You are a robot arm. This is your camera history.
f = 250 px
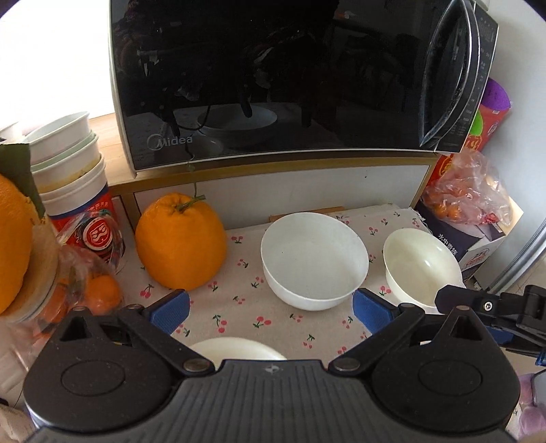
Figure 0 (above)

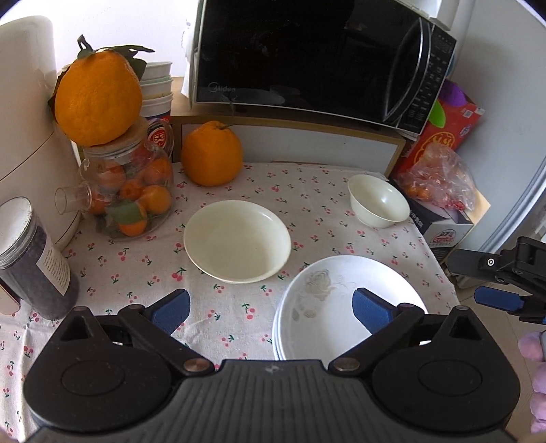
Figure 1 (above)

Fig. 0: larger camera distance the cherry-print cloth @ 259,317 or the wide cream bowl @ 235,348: The cherry-print cloth.
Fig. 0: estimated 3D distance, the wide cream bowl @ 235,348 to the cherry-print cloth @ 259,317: 2.6 inches.
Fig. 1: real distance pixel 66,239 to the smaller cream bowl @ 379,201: 19.3 inches.
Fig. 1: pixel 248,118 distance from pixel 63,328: 16.5 inches.
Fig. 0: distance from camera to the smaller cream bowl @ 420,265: 11.5 inches.
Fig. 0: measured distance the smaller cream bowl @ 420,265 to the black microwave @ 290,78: 10.7 inches.
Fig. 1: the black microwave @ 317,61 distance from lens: 12.3 inches.
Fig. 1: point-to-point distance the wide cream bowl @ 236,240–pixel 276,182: 6.1 inches.
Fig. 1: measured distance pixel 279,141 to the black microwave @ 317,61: 6.8 inches.
